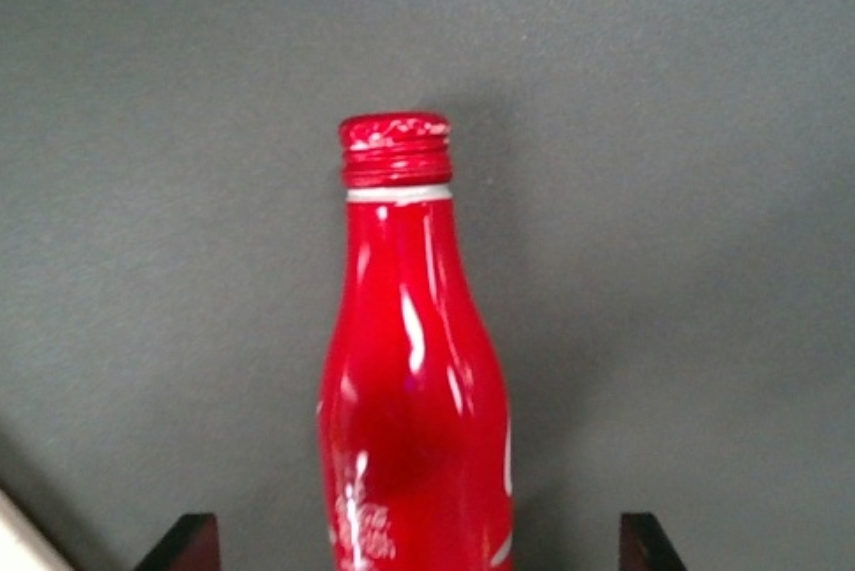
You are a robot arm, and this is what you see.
Find the true width of the red cap at <394, 149>. Use inches. Number only.
Answer:
0.7
How long is the red cap at <394, 149> in reality, in inches? Number only.
Answer:
1.0
